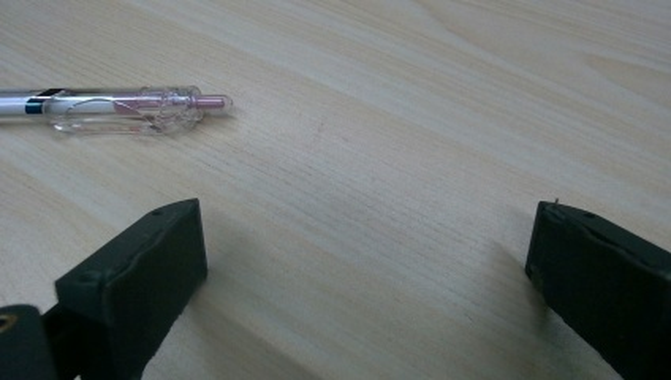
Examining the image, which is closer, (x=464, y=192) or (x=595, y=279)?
(x=595, y=279)

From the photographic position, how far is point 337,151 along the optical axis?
116 mm

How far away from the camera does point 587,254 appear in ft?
0.22

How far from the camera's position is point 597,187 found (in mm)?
111

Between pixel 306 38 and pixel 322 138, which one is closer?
pixel 322 138

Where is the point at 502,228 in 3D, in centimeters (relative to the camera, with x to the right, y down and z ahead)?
(5.1, 1.2, 10.4)

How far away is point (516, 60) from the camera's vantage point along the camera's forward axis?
136 millimetres

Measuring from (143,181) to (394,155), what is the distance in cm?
8.2

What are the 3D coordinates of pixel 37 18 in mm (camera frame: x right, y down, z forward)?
(-127, -73, 147)

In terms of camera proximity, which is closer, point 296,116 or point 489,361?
point 489,361

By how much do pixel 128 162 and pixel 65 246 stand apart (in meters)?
0.03

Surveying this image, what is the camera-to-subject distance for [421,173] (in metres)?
0.11

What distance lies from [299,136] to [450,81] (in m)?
0.06

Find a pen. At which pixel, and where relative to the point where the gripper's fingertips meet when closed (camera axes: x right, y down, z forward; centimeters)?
[119,108], offset (-8.1, -3.4, 0.2)

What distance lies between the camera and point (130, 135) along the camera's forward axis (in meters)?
0.12

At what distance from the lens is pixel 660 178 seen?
113mm

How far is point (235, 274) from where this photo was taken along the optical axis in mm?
97

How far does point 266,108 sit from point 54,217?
74 mm
